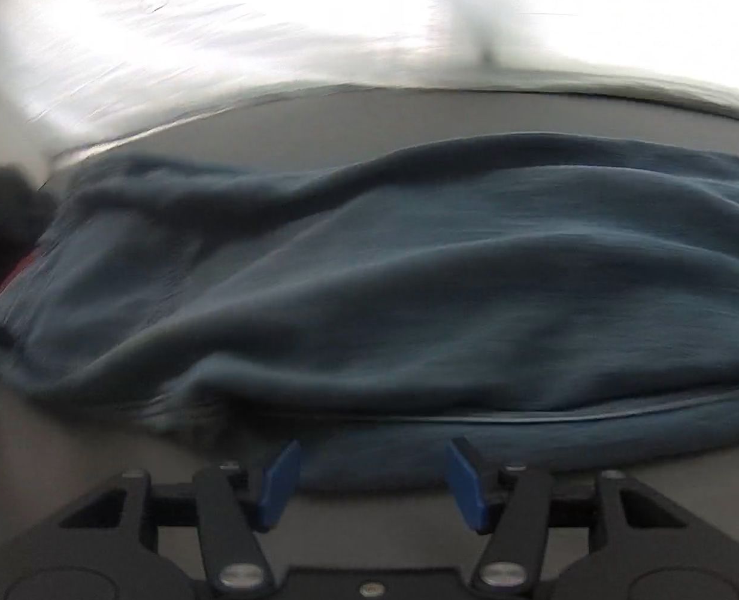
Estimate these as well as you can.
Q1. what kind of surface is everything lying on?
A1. it's a plain grey, flat surface with a bright whitish area beyond its far edge.

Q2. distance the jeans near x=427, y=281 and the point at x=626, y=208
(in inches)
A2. 5.7 inches

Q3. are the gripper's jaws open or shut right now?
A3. they're open

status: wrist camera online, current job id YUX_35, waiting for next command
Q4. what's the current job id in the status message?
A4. the current job id is YUX_35.

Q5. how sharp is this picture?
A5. it's pretty blurry, like the camera was moving, and the top of the frame is very bright.

